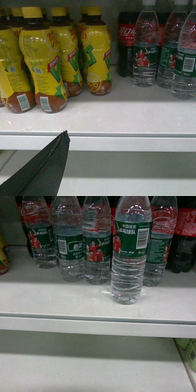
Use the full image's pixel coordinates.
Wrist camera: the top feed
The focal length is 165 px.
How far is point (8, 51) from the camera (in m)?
0.294
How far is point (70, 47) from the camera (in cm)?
35.8
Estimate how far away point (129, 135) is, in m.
0.309
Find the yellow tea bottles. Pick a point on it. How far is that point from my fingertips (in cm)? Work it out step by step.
Where the fingertips would meet: pixel (134, 139), depth ≈ 10.0 cm
Yellow tea bottles: pixel (44, 61), depth ≈ 29.8 cm
Ahead = object depth - fingertip depth = 29.8 - 10.0 = 19.8 cm
Right of the fingertips ≈ -14.7 cm
Down from the fingertips ≈ -9.7 cm
Straight-line distance = √(ahead² + right² + down²) = √(19.8² + (-14.7)² + (-9.7)²) = 26.5 cm
